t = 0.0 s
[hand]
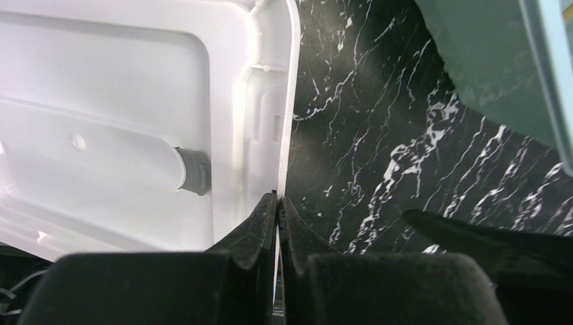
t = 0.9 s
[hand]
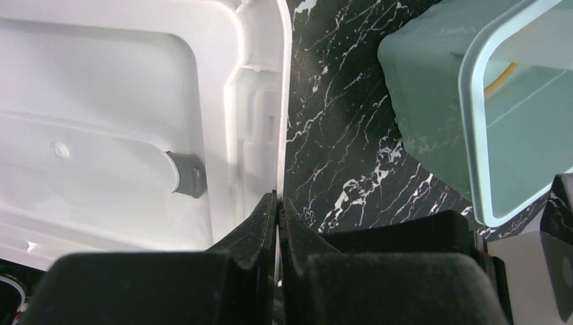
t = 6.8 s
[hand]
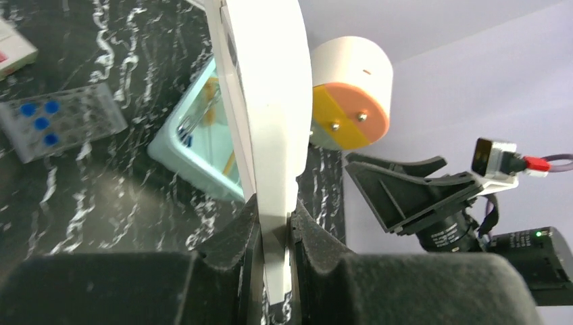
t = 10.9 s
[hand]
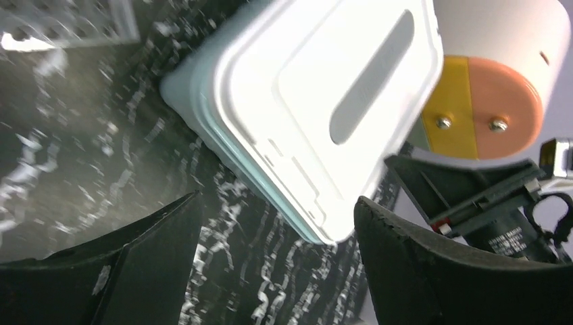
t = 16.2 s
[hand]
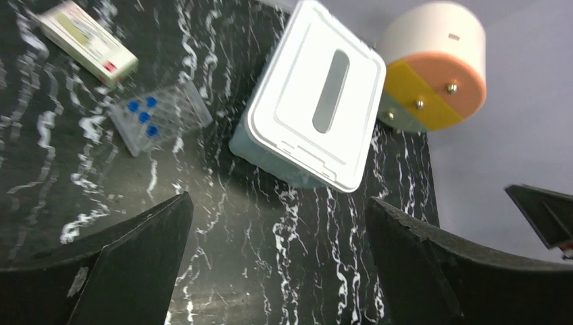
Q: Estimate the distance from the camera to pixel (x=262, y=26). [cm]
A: The depth at pixel (x=262, y=26) is 63.3 centimetres.
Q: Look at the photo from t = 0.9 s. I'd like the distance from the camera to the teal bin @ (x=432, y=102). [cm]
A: The teal bin @ (x=432, y=102) is at a depth of 26.9 centimetres.
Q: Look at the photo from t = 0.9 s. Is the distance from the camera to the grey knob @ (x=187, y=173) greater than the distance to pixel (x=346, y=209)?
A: No.
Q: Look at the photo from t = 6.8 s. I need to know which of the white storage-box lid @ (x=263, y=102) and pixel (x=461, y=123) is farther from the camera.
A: From the camera's viewpoint, the farther of the white storage-box lid @ (x=263, y=102) and pixel (x=461, y=123) is pixel (x=461, y=123).
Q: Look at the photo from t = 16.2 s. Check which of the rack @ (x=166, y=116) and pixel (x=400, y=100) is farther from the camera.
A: Ranking the rack @ (x=166, y=116) and pixel (x=400, y=100) by depth, the farther comes out as pixel (x=400, y=100).
